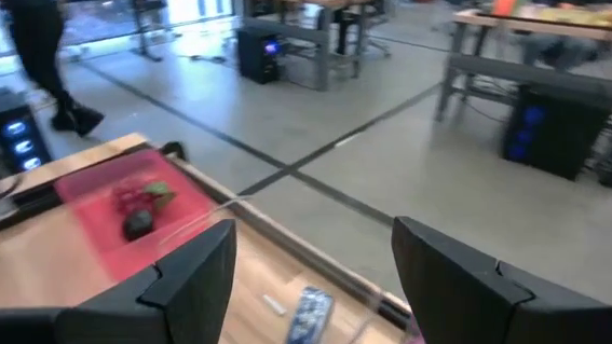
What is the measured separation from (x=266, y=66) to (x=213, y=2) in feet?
7.64

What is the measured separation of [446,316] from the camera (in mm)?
79

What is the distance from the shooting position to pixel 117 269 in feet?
1.64

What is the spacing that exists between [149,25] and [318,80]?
110.22 inches

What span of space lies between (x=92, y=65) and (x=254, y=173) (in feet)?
10.77

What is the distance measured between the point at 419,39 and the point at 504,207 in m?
3.79

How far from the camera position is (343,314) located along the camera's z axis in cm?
48.2

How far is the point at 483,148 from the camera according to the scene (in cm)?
262.6

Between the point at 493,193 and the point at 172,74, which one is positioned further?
the point at 172,74

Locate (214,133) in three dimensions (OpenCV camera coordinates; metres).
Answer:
(-0.725, -0.306, 2.748)

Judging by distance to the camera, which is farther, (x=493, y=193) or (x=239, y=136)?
(x=239, y=136)

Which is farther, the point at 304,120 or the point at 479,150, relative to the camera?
the point at 304,120

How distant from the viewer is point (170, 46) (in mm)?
4865

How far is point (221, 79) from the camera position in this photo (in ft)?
12.59

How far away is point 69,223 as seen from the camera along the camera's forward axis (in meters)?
0.61

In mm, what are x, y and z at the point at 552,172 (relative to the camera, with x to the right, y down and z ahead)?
(1601, 1, 2352)

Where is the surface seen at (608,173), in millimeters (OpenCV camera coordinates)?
(1881, 8, 2265)

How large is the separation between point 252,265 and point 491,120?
3.02 m

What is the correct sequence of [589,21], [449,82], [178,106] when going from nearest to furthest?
1. [589,21]
2. [449,82]
3. [178,106]

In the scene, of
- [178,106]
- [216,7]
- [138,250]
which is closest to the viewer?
[138,250]

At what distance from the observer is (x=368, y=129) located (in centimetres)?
284.6

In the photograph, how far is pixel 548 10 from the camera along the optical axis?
231.6 centimetres

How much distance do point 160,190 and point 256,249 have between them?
0.21 m
